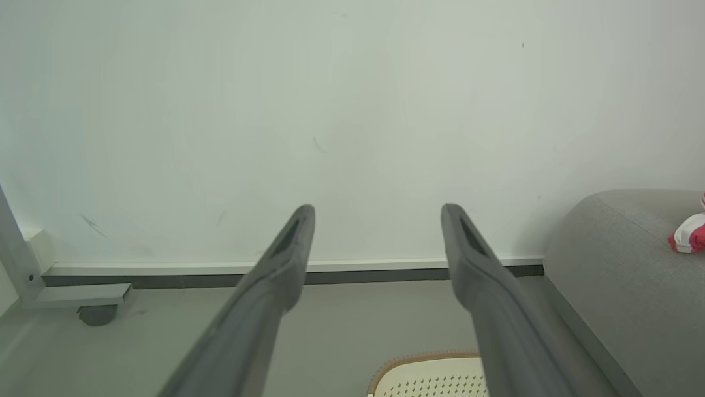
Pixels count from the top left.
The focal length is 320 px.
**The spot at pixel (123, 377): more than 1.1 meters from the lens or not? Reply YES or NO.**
NO

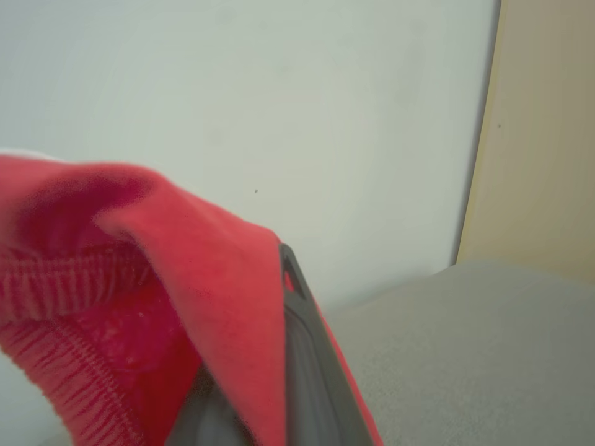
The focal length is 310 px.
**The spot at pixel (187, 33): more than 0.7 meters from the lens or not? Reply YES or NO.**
NO

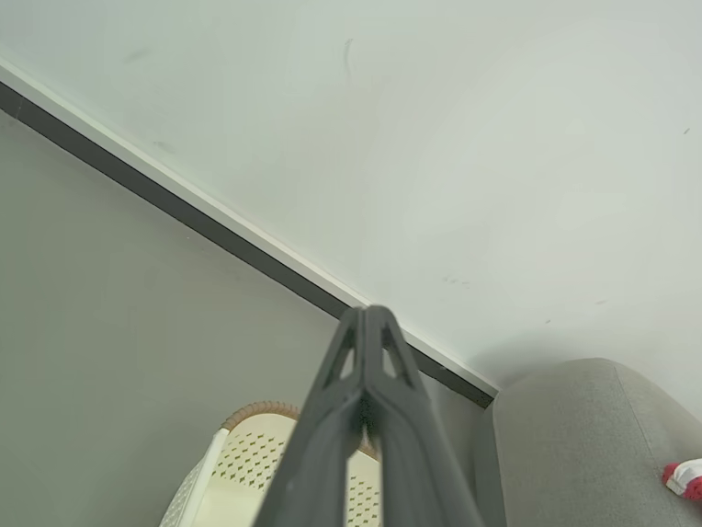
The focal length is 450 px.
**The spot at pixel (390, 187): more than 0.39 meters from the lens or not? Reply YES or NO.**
YES

